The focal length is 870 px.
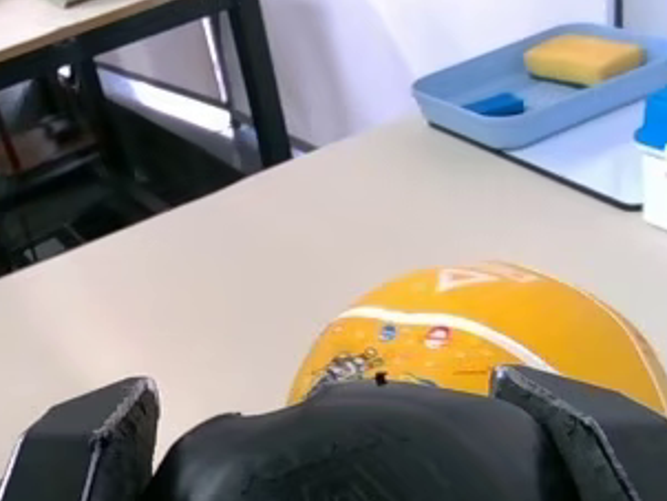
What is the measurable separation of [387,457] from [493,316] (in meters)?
0.263

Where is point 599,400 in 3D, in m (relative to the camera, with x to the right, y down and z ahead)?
(0.025, 0.014, 0.084)

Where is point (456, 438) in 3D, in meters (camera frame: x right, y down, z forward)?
(0.011, 0.017, 0.078)

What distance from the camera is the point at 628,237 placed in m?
0.679

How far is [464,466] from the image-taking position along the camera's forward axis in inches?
2.95

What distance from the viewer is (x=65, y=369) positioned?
2.129 ft

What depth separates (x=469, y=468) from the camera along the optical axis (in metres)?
0.075

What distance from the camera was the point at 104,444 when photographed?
73 mm

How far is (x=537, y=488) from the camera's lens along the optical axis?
0.076 m

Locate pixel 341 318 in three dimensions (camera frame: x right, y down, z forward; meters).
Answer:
(0.003, 0.030, 0.377)

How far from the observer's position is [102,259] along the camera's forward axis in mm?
803

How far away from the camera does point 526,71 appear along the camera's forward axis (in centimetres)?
95.4

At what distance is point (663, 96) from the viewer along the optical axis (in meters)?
0.638
